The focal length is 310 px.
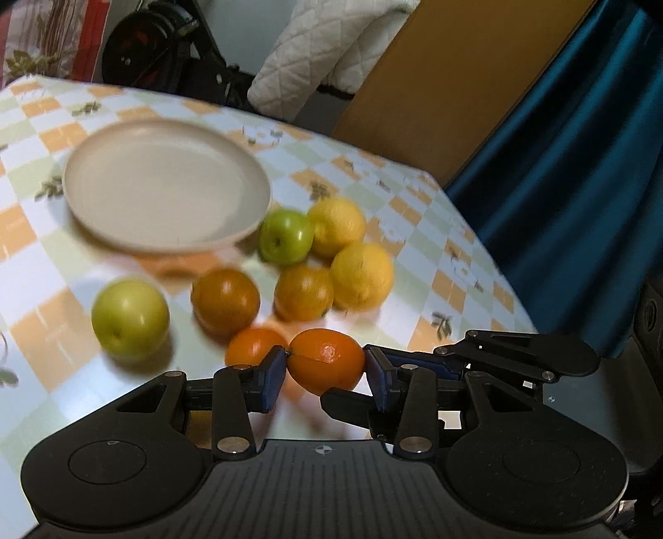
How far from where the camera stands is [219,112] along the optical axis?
0.399 meters

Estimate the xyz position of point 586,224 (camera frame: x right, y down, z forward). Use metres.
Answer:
(0.548, -0.118, 0.464)

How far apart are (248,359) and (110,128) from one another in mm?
265

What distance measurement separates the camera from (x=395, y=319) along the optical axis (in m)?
0.295

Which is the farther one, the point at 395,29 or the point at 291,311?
the point at 395,29

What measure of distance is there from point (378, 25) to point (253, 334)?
86.2 centimetres

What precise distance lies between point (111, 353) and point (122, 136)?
23.1 centimetres

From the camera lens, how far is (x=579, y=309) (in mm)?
482

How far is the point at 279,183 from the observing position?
0.346 metres

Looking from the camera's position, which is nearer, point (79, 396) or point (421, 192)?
point (79, 396)

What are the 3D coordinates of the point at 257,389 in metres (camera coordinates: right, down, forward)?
(-0.023, 0.038, 0.102)

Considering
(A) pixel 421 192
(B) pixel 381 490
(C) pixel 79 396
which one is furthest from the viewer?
(A) pixel 421 192

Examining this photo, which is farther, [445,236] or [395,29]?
[395,29]

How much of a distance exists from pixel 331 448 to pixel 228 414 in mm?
32

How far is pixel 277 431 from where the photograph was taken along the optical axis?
0.580 ft

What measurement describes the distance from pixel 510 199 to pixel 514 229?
0.067m

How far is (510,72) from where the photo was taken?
48.2cm

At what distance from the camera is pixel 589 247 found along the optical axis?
1.522 feet

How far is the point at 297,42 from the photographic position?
0.629 meters

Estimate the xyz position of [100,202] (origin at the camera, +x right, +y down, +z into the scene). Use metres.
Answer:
(-0.184, -0.065, 0.200)

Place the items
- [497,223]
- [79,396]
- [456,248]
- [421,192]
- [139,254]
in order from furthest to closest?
[497,223] > [421,192] > [456,248] > [139,254] > [79,396]

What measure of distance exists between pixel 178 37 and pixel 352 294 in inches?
44.75

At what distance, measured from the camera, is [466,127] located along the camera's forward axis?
1.986 feet
